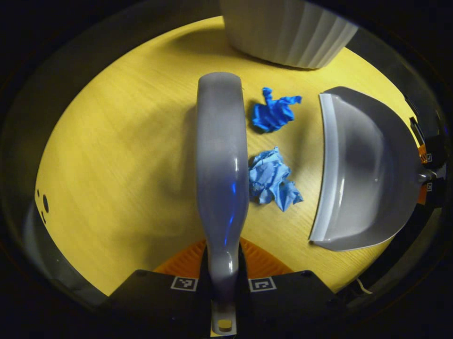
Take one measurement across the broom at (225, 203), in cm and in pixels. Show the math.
Physical size: about 2.9 cm
Edges: (197, 205), (248, 203)
Size in the image = sqrt((248 - 197)^2 + (205 - 203)^2) = 51 px
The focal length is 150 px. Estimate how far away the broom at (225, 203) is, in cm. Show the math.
Distance from the camera = focal length * physical size / size in the image = 150 * 2.9 / 51 = 8.5 cm
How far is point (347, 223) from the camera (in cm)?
13.3
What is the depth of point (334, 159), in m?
0.138
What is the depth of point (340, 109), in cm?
13.8
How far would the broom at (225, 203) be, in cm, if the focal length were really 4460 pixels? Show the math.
Distance from the camera = focal length * physical size / size in the image = 4460 * 2.9 / 51 = 253.6 cm
